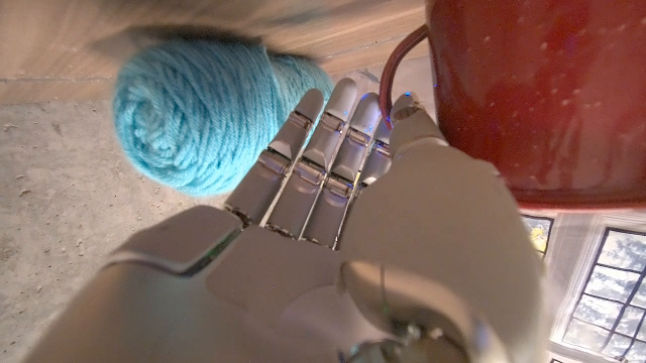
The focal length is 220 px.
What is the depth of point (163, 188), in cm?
46.5
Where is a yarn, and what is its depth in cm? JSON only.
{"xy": [197, 121], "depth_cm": 12.9}
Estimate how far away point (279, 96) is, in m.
0.171
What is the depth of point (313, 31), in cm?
17.5
